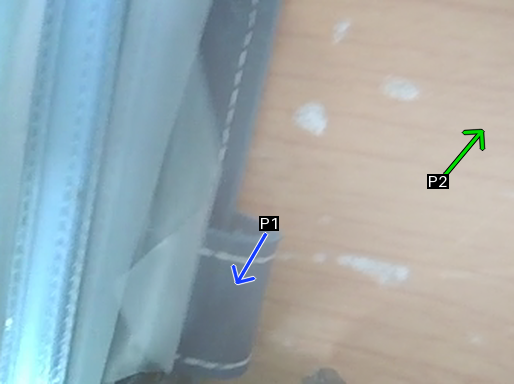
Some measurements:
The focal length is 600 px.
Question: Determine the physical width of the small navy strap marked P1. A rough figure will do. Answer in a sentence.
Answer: I'd estimate 0.01 m.

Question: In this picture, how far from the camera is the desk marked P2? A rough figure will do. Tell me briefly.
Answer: 0.08 m.

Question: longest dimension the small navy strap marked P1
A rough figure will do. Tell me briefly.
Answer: Looks like 0.03 m.

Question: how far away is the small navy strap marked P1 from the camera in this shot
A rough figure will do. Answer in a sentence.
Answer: I'd say 0.09 m.

